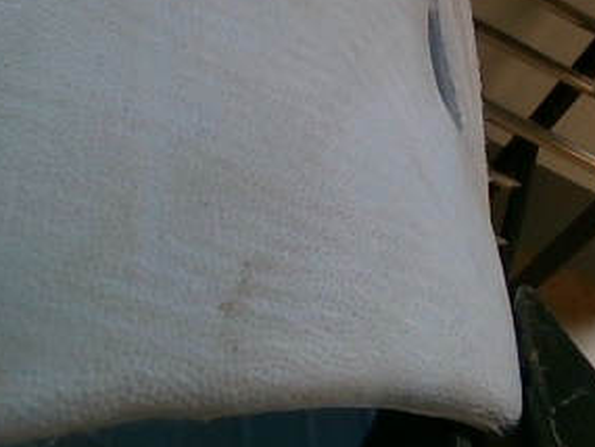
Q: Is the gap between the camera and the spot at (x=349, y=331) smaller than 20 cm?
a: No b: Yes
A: b: Yes
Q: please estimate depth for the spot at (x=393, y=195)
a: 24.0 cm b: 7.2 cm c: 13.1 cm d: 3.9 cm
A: b: 7.2 cm
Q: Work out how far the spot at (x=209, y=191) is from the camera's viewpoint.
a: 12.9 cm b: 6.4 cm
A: b: 6.4 cm
